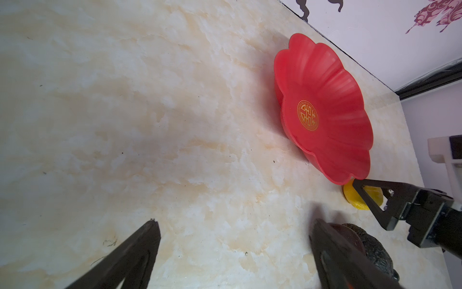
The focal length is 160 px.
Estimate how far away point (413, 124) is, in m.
0.62
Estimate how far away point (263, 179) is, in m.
0.23
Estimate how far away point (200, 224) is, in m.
0.18
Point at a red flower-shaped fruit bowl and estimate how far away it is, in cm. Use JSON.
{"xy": [324, 119], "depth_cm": 33.7}
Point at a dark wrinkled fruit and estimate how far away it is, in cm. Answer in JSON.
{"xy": [377, 255], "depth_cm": 23.0}
